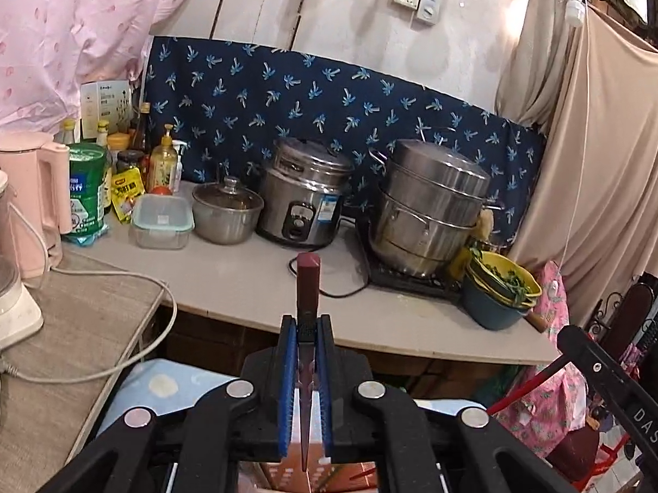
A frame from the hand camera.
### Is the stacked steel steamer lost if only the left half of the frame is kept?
yes

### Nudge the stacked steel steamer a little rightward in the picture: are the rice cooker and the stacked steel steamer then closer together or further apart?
further apart

